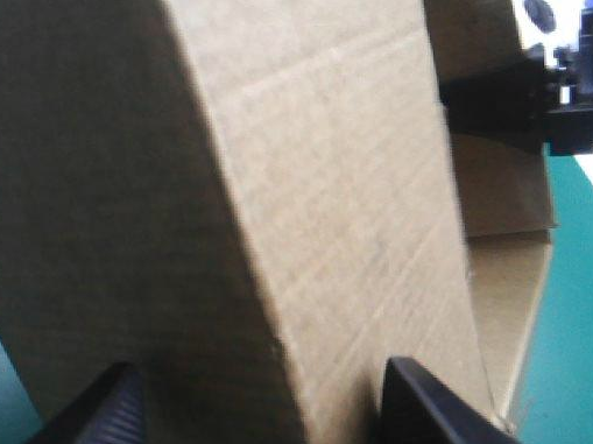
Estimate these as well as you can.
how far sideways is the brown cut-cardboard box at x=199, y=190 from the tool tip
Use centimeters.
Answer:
Looks like 1.1 centimetres left.
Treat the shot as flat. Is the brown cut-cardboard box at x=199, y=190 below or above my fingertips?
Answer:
In the shot, the brown cut-cardboard box at x=199, y=190 is above the fingertips.
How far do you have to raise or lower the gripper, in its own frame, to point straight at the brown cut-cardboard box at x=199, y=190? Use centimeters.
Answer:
It's 4.8 centimetres up.
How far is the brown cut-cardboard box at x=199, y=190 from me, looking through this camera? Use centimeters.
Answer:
Around 9.1 centimetres.
